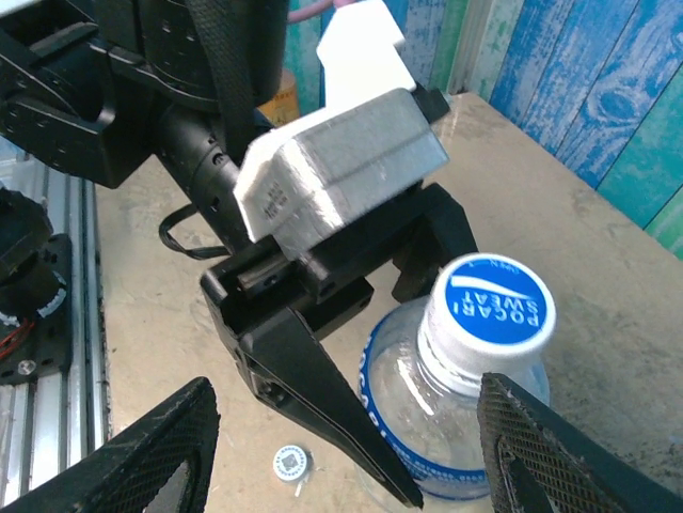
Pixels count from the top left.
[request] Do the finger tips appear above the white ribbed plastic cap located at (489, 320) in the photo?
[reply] no
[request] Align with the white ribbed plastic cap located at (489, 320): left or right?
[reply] right
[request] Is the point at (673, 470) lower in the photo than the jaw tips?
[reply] yes
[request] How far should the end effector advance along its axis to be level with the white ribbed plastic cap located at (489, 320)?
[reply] 1.0 cm
